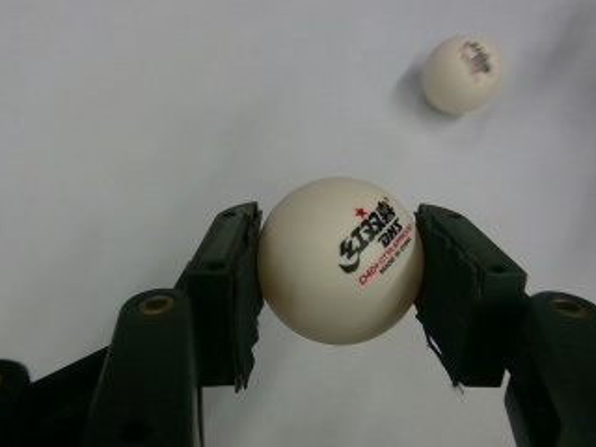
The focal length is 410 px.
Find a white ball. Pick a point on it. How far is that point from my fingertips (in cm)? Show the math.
Where the fingertips would meet: at (334, 250), depth ≈ 11.4 cm
White ball: at (339, 244), depth ≈ 7.2 cm
Forward = object depth - fingertip depth = 7.2 - 11.4 = -4.2 cm
Right of the fingertips ≈ -0.2 cm
Down from the fingertips ≈ -0.4 cm
Total distance = sqrt(forward^2 + right^2 + down^2) = sqrt((-4.2)^2 + (-0.2)^2 + (-0.4)^2) = 4.2 cm
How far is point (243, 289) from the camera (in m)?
0.08
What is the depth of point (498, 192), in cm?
22.2
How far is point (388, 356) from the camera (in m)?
0.19
